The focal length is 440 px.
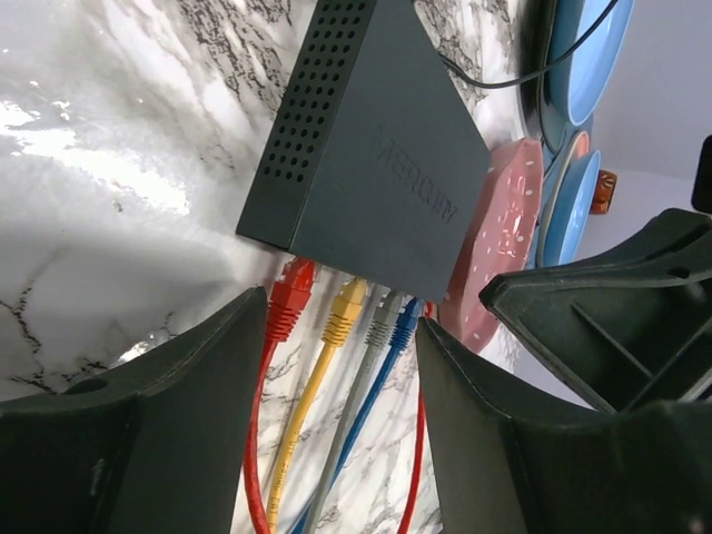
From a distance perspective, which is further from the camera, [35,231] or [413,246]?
[413,246]

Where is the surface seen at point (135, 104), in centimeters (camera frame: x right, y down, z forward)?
(-5.7, -4.3, 11.0)

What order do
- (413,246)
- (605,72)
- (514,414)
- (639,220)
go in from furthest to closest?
(639,220), (605,72), (413,246), (514,414)

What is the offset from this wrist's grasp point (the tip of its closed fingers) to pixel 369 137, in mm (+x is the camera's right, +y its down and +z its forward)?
(10, -67, 8)

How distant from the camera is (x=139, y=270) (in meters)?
0.124

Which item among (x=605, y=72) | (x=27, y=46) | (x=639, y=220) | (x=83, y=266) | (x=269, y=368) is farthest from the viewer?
(x=639, y=220)

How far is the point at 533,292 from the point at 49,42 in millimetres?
161

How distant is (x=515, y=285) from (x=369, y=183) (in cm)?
6.7

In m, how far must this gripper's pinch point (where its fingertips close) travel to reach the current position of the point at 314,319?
0.058

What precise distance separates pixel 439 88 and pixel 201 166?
4.41 inches

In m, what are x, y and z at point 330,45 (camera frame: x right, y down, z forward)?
(-0.009, -0.075, 0.144)

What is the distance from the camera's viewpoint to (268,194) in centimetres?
14.5

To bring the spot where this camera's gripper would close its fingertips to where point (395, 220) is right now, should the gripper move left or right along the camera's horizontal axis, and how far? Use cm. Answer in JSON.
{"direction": "right", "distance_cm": 2.2}

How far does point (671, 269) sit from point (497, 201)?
0.202 meters

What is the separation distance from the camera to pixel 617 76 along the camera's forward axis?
62.4 centimetres

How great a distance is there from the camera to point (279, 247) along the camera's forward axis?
14.0cm

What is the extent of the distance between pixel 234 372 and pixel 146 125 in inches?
2.70

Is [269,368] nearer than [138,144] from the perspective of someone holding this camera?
No

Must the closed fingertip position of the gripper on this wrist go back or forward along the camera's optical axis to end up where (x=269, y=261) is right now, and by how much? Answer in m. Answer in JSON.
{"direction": "forward", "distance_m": 0.020}

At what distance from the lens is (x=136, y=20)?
0.343 feet

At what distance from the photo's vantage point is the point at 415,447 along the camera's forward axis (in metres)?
0.397

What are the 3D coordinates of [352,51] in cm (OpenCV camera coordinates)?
(-0.2, -7.1, 13.9)

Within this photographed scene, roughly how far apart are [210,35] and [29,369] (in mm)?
101

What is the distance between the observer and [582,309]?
173 millimetres

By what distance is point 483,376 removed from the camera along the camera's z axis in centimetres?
9.1

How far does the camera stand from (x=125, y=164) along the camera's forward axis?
112 millimetres
